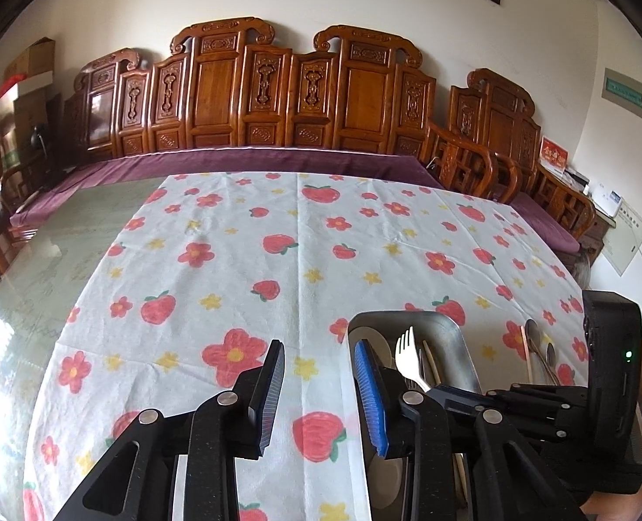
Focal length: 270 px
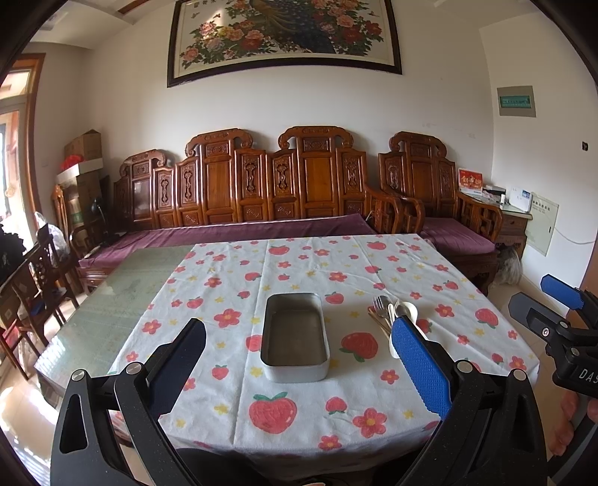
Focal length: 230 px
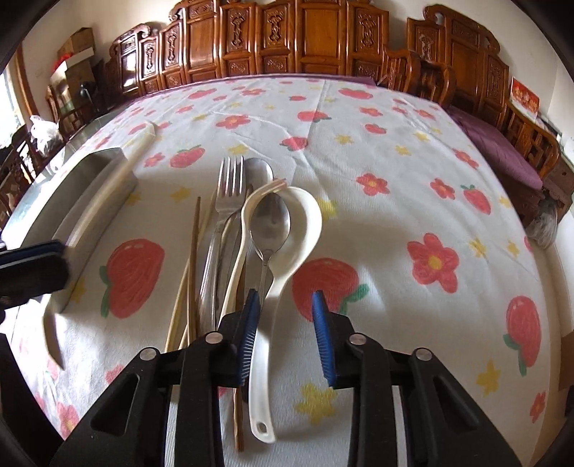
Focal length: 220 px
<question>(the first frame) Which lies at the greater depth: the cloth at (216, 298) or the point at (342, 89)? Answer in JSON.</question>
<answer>{"estimate": "point at (342, 89)"}</answer>
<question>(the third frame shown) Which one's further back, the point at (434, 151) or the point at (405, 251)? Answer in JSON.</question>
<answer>{"estimate": "point at (434, 151)"}</answer>
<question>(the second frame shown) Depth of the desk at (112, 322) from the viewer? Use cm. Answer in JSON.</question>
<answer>{"estimate_cm": 48}</answer>
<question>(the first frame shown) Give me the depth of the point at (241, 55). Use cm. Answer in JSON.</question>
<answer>{"estimate_cm": 93}</answer>
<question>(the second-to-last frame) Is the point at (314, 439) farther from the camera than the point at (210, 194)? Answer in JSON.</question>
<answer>{"estimate": false}</answer>
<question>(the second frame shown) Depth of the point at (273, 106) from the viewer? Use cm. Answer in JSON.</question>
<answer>{"estimate_cm": 137}</answer>
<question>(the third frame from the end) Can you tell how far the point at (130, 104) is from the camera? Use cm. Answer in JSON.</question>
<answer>{"estimate_cm": 95}</answer>
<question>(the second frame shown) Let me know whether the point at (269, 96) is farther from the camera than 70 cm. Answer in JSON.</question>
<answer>{"estimate": true}</answer>
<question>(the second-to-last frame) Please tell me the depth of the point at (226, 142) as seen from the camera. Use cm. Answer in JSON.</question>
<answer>{"estimate_cm": 143}</answer>
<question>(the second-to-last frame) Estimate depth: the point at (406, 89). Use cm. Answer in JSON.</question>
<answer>{"estimate_cm": 128}</answer>
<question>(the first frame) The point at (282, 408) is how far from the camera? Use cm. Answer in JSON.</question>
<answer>{"estimate_cm": 22}</answer>
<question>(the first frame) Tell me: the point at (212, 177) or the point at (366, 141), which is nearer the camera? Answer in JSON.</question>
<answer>{"estimate": "point at (212, 177)"}</answer>
